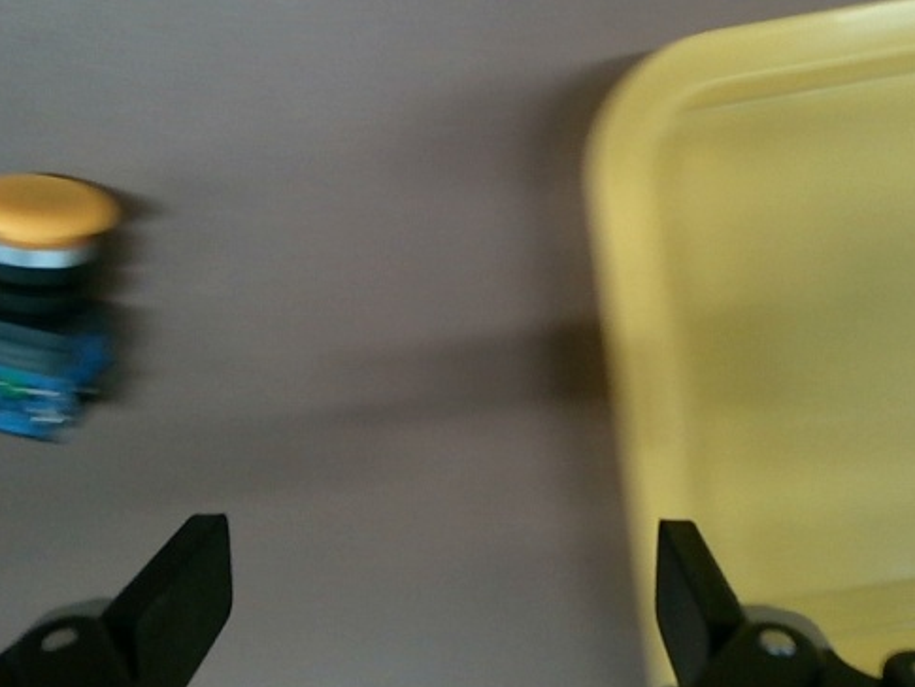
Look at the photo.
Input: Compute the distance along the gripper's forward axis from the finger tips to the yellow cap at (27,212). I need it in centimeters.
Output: The yellow cap at (27,212) is 5 centimeters ahead.
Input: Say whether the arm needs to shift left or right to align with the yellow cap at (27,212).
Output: Left, that's it.
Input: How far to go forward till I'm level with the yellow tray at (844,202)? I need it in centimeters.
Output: The yellow tray at (844,202) is 8 centimeters ahead.
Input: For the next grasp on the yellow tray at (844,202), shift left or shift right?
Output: From what I can see, right.
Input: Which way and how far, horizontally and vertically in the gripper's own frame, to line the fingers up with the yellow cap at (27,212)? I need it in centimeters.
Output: Shift 12 centimeters left and 7 centimeters up.
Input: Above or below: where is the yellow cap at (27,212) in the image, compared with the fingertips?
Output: The yellow cap at (27,212) appears above the fingertips in the image.
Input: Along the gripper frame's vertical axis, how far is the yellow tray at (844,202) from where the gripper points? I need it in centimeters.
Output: You'd move 7 centimeters up.
